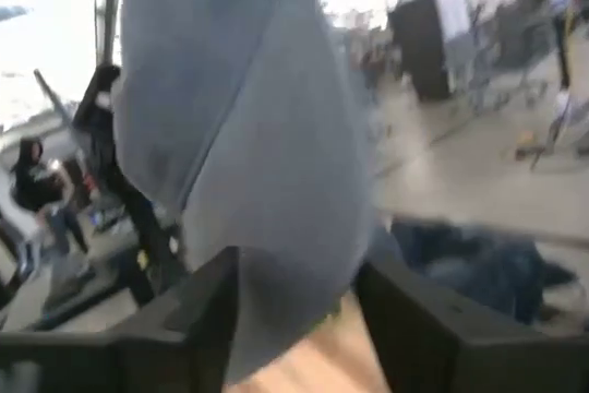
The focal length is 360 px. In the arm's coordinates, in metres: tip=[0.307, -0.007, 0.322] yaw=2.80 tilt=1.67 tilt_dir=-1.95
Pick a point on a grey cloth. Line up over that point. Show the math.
Grey cloth: pixel (263, 187)
Where the gripper would land: (301, 259)
Error right in the picture ≈ -0.003 m
Error up in the picture ≈ 0.001 m
Picture right, in the arm's axes = (cos(yaw), sin(yaw)) = (cos(2.80), sin(2.80)) = (-0.942, 0.335)
Picture up, in the arm's axes = (-sin(yaw), cos(yaw)) = (-0.335, -0.942)
Move = error right · picture right + error up · picture up = -0.003 · (-0.942, 0.335) + 0.001 · (-0.335, -0.942) = (0.002, -0.002) m
Goal = tip + move = (0.307, -0.007) + (0.002, -0.002) = (0.309, -0.009) m
Length of the move = √(0.002² + (-0.002)²) = 0.003 m
Lined up already (within 0.02 m)? 0.003 < 0.02, so yes
